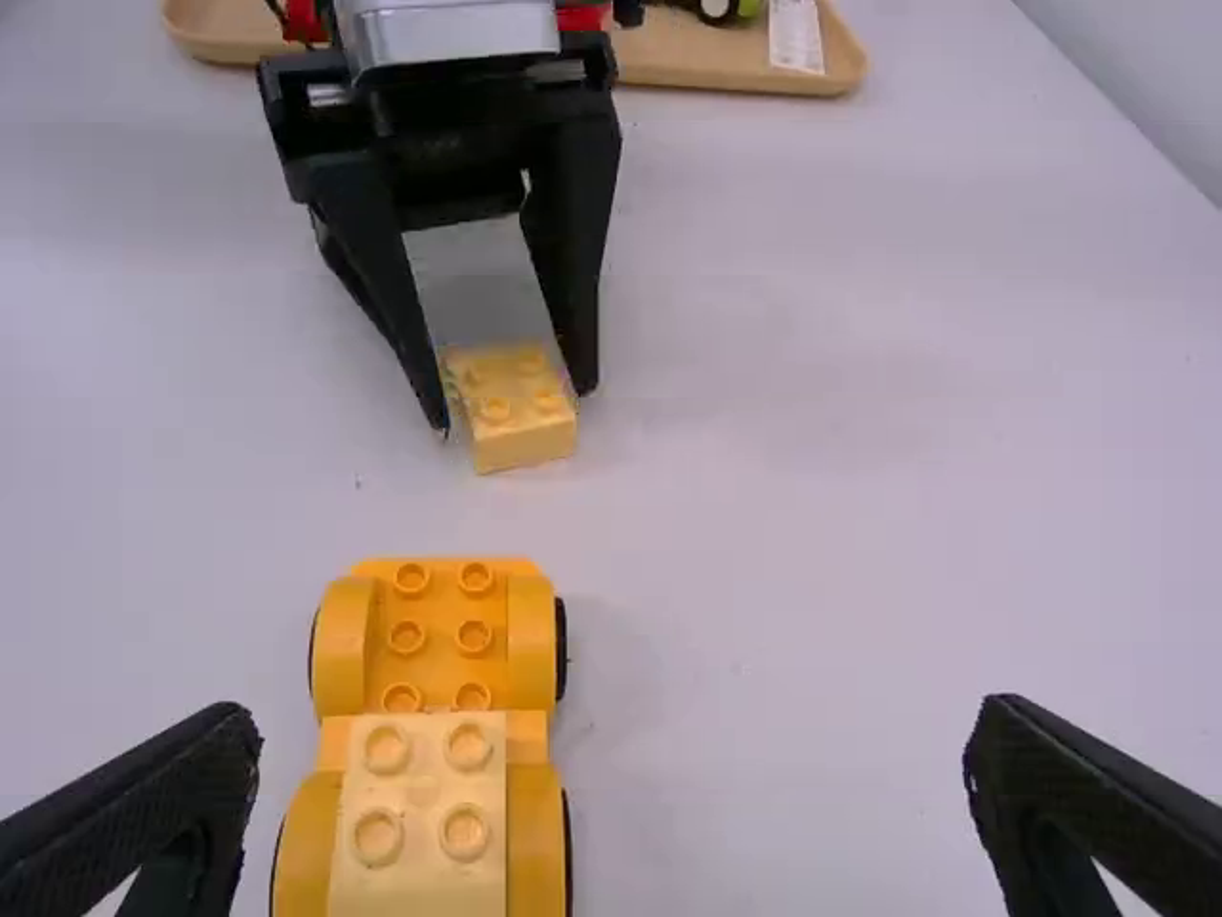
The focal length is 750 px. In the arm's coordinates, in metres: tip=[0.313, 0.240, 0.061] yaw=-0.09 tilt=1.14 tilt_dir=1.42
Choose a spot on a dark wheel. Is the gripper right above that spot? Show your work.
Dark wheel: pixel (562, 616)
Where the gripper would land: (572, 859)
Offset right in the picture ≈ -0.003 m
Offset up in the picture ≈ 0.058 m
Picture right, in the arm's axes = (cos(yaw), sin(yaw)) = (cos(-0.09), sin(-0.09)) = (0.996, -0.090)
Picture up, in the arm's axes = (-sin(yaw), cos(yaw)) = (0.090, 0.996)
Move = offset right × picture right + offset up × picture up = -0.003 × (0.996, -0.090) + 0.058 × (0.090, 0.996) = (0.002, 0.058) m
New position = tip + move = (0.313, 0.240) + (0.002, 0.058) = (0.315, 0.298) m
Length of the move = √(0.002² + 0.058²) = 0.058 m
Lined up (within 0.02 m)? 0.058 ≥ 0.02, so no
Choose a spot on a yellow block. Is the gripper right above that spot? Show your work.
Yellow block: pixel (510, 396)
Where the gripper would land: (572, 859)
Offset right in the picture ≈ -0.023 m
Offset up in the picture ≈ 0.132 m
Picture right, in the arm's axes = (cos(yaw), sin(yaw)) = (cos(-0.09), sin(-0.09)) = (0.996, -0.090)
Picture up, in the arm's axes = (-sin(yaw), cos(yaw)) = (0.090, 0.996)
Move = offset right × picture right + offset up × picture up = -0.023 × (0.996, -0.090) + 0.132 × (0.090, 0.996) = (-0.011, 0.134) m
New position = tip + move = (0.313, 0.240) + (-0.011, 0.134) = (0.302, 0.374) m
Length of the move = √((-0.011)² + 0.134²) = 0.134 m
Lined up (within 0.02 m)? 0.134 ≥ 0.02, so no
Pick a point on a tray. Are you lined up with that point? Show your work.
Tray: pixel (673, 48)
Where the gripper would land: (572, 859)
Offset right in the picture ≈ 0.045 m
Offset up in the picture ≈ 0.430 m
Picture right, in the arm's axes = (cos(yaw), sin(yaw)) = (cos(-0.09), sin(-0.09)) = (0.996, -0.090)
Picture up, in the arm's axes = (-sin(yaw), cos(yaw)) = (0.090, 0.996)
Move = offset right × picture right + offset up × picture up = 0.045 × (0.996, -0.090) + 0.430 × (0.090, 0.996) = (0.084, 0.424) m
New position = tip + move = (0.313, 0.240) + (0.084, 0.424) = (0.397, 0.664) m
Length of the move = √(0.084² + 0.424²) = 0.432 m
Lined up (within 0.02 m)? 0.432 ≥ 0.02, so no
